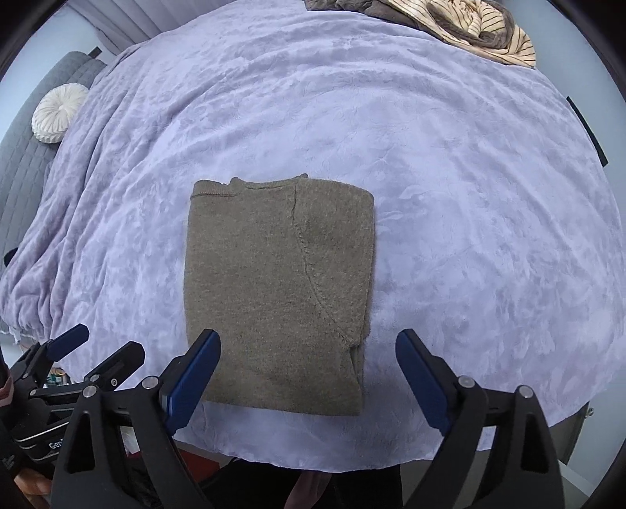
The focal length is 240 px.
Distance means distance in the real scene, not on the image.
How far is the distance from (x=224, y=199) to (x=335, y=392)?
0.883 ft

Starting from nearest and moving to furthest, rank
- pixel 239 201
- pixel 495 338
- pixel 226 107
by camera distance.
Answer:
pixel 495 338, pixel 239 201, pixel 226 107

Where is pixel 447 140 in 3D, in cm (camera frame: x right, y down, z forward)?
(19.8, -17.8, 26.7)

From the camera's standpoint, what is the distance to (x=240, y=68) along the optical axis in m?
0.37

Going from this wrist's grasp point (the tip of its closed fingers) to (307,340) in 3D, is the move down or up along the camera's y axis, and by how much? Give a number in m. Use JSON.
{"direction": "down", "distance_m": 0.035}

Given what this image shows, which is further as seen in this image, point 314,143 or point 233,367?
point 314,143

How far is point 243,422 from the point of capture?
9.80 inches

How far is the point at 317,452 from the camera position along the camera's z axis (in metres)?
0.22

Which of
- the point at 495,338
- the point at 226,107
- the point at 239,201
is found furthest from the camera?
the point at 226,107

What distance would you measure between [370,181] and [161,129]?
1.682 feet

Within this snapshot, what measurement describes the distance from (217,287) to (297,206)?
127mm

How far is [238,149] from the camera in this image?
1.120 ft

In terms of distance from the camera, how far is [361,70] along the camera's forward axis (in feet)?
0.99

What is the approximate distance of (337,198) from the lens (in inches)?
10.00

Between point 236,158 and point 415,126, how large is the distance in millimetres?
278

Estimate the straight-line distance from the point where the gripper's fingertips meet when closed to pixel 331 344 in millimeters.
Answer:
97

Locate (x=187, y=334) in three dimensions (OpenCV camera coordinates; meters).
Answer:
(-0.147, 0.084, 0.257)

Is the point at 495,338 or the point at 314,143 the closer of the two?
the point at 495,338

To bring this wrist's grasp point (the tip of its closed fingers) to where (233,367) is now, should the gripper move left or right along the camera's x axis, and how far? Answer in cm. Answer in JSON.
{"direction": "left", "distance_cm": 8.2}

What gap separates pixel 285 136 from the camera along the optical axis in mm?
325

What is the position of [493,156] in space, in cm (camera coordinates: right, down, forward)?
(26.2, -15.4, 23.8)

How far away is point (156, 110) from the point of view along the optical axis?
0.43 metres

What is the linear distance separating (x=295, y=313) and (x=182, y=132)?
17.17 inches

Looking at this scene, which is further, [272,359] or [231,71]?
[231,71]

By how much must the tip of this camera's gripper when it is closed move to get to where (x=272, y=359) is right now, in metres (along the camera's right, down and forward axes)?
(-0.037, 0.058, 0.099)

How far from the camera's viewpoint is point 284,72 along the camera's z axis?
0.36 metres

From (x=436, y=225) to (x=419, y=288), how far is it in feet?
0.25
